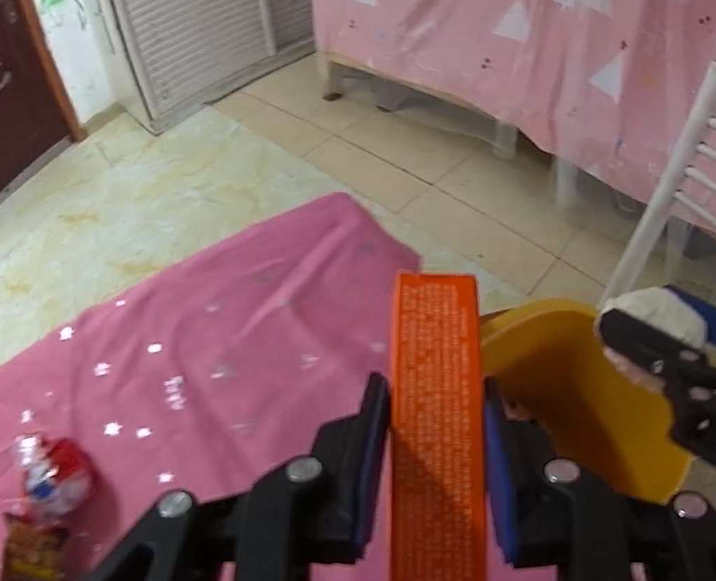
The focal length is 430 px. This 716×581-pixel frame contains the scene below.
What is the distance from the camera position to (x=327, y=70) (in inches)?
68.49

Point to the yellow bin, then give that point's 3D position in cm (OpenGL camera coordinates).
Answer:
(592,401), at (26.3, -12.9, -42.4)

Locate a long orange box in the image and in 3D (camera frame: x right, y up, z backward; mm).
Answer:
(439,449), at (19, -40, -100)

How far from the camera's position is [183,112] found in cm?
193.2

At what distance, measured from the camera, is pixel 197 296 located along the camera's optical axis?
284mm

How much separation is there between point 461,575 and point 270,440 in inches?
6.16

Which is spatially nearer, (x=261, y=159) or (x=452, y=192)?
(x=452, y=192)

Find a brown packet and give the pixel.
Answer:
(33, 561)

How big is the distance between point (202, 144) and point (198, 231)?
1.840 feet

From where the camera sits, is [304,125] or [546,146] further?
[304,125]

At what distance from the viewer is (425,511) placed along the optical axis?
0.09m

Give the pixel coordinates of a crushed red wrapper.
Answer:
(57, 477)

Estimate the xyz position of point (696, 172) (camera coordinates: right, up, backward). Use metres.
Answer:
(0.391, 0.144, -0.373)

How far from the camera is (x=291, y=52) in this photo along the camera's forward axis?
84.58 inches

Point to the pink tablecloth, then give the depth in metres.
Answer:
[203,394], 0.243 metres

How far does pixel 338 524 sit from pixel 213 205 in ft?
5.19

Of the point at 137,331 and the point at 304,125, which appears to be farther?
the point at 304,125

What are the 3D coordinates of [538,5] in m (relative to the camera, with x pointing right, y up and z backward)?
(0.487, 0.840, -0.965)

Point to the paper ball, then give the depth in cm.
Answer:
(655, 314), 16.5 cm

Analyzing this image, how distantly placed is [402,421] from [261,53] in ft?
7.93

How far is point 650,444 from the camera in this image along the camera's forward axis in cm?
33.5

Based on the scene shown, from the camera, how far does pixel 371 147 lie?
1609mm

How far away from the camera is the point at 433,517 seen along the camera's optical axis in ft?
0.30
